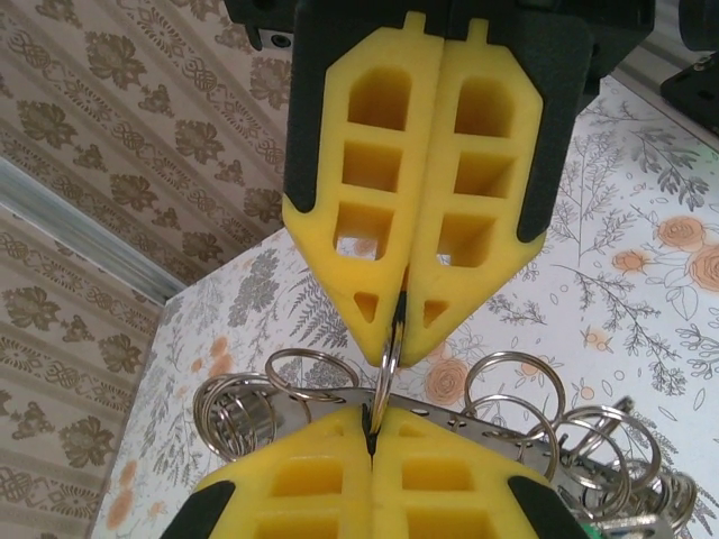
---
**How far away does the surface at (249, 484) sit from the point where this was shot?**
2.5 inches

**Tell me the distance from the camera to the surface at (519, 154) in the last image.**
3.1 inches

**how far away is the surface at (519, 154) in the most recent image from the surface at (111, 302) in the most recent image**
30.1 inches

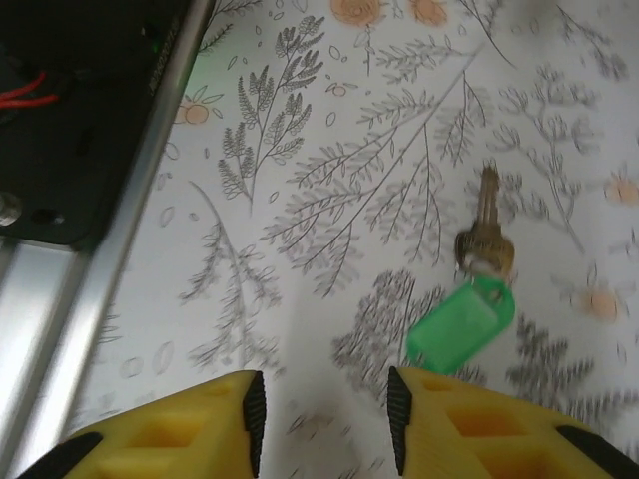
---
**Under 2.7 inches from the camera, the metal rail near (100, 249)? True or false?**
False

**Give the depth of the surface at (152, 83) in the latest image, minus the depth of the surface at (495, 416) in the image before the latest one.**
-5.3 inches

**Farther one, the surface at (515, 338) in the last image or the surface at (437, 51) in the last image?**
The surface at (437, 51) in the last image

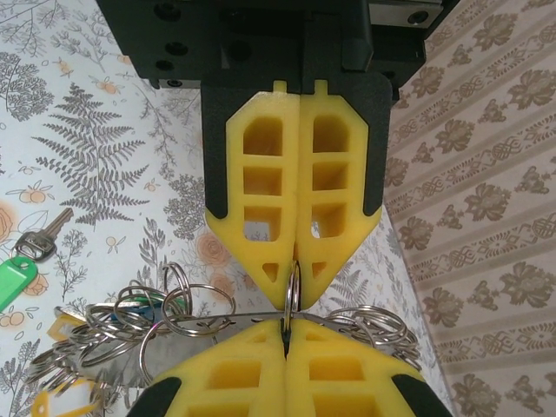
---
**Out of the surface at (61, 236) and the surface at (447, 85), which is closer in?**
The surface at (61, 236)

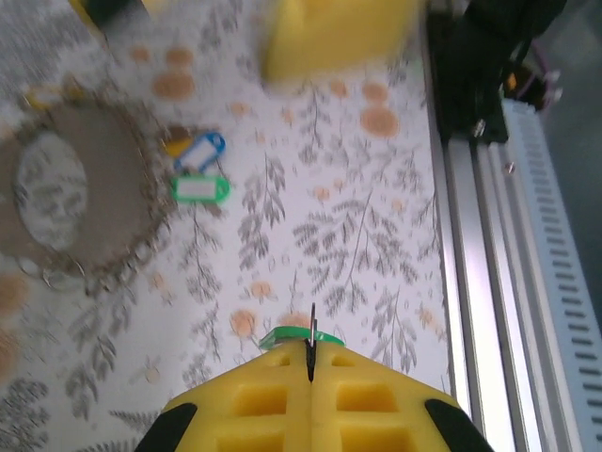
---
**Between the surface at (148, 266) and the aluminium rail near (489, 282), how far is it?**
10.6 inches

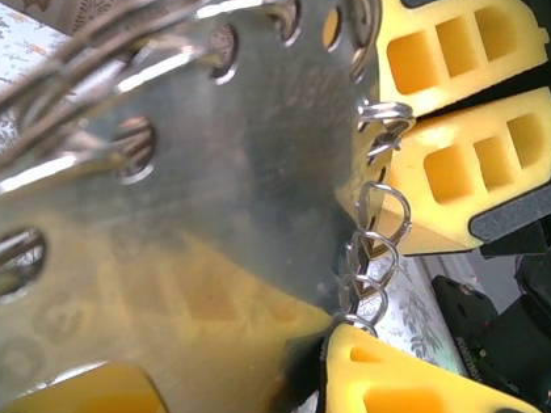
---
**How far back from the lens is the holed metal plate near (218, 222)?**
2.6 inches

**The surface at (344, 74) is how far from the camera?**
2.9 inches

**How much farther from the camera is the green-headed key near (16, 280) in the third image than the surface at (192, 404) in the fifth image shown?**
6.6 inches

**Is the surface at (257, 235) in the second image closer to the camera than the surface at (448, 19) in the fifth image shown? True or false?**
False

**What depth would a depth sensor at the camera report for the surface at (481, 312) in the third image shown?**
21.5 inches

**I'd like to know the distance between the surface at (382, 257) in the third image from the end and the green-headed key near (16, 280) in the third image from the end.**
19.6 inches

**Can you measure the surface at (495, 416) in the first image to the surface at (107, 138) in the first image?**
24.0 inches

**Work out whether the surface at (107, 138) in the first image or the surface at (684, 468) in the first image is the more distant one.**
The surface at (107, 138) in the first image

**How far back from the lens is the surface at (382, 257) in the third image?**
22.8 inches

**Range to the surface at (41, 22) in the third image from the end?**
13.9 inches

